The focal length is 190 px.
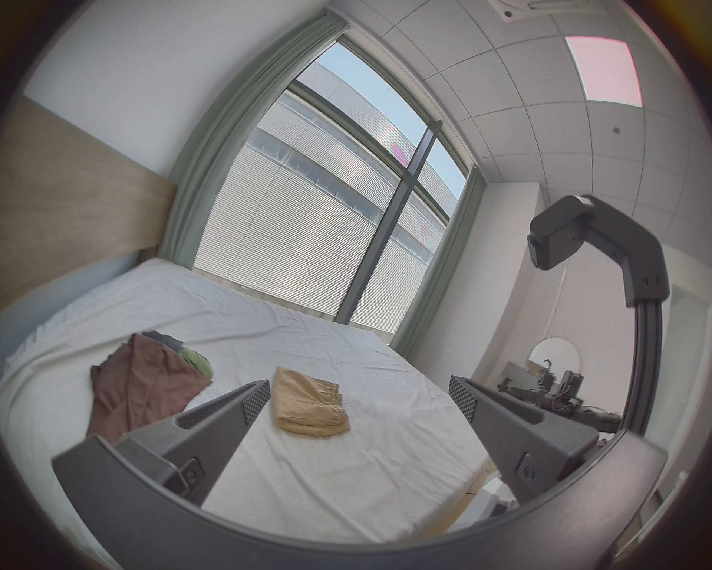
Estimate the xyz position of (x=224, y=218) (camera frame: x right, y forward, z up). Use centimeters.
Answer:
(-93.4, 117.3, 48.4)

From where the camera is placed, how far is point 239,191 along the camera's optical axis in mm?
1179

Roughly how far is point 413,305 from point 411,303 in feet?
0.091

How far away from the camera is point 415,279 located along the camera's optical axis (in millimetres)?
2183

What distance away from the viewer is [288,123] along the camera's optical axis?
3.919ft

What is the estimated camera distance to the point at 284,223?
4.647 ft

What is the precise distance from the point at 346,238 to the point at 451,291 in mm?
1474

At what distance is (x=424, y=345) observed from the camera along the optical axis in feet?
7.402

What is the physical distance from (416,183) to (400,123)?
2.319 feet

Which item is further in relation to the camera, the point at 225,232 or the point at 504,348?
the point at 504,348

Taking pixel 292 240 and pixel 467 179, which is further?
pixel 467 179

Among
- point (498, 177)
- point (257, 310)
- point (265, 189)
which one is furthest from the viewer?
point (498, 177)

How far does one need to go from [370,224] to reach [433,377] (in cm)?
183.4

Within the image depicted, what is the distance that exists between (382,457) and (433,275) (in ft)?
6.439

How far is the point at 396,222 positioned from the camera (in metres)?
1.791

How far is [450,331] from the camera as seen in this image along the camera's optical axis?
6.821 feet

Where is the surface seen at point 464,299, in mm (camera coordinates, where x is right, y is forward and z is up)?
(1296, 2089, -161)

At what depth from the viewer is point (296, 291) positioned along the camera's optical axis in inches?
62.97

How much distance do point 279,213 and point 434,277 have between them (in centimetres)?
174.6

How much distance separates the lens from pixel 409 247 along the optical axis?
2.025m

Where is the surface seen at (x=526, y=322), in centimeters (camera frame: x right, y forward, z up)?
(227.5, 200.6, -48.8)

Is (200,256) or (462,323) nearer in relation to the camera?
(200,256)

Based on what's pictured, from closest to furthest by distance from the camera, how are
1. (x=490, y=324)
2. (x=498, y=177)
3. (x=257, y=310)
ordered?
(x=257, y=310), (x=490, y=324), (x=498, y=177)
